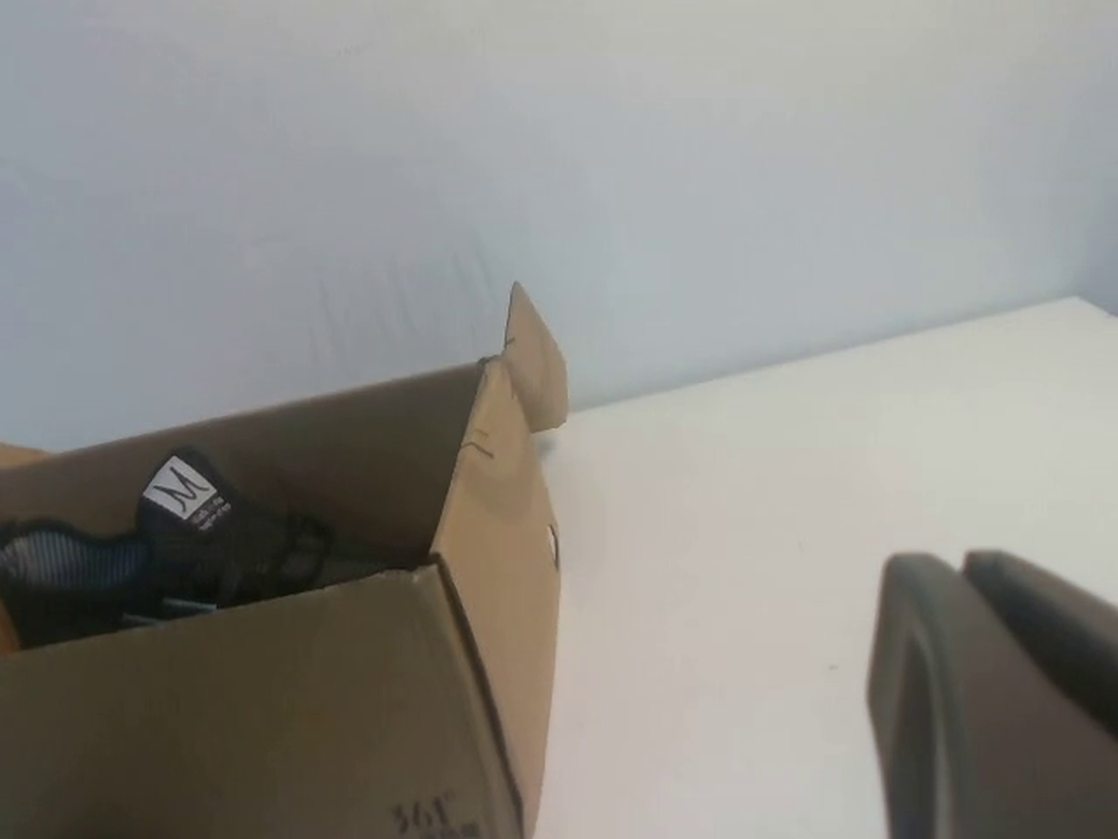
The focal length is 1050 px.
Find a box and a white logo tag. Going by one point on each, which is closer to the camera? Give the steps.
Box: pixel (378, 707), depth ≈ 37.2 cm
White logo tag: pixel (180, 490), depth ≈ 51.1 cm
Depths: 37.2 < 51.1
Answer: box
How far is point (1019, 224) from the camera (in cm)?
72.6
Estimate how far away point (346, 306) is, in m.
0.743
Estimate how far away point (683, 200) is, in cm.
71.1
